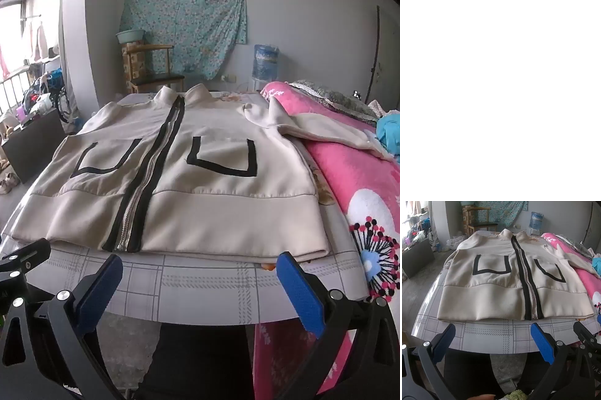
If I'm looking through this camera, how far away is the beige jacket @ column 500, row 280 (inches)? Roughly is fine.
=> 9 inches.
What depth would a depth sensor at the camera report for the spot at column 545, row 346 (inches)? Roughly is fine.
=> 3 inches.
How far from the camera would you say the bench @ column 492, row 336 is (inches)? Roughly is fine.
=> 7 inches.
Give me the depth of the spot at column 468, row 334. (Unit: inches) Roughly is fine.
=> 7 inches.
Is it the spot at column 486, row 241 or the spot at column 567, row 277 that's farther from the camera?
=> The spot at column 486, row 241.
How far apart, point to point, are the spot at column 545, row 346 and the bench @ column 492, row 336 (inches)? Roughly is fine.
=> 5 inches.
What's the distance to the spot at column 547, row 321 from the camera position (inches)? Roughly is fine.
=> 8 inches.
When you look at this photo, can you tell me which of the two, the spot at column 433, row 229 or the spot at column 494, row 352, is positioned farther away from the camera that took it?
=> The spot at column 433, row 229.
